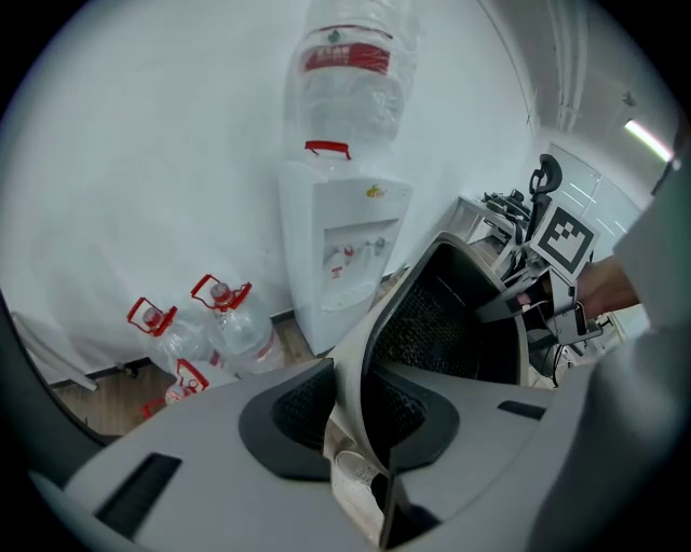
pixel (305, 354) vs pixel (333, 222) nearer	Pixel (333, 222)
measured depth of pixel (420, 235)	119.1 cm
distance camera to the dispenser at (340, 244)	41.6 cm
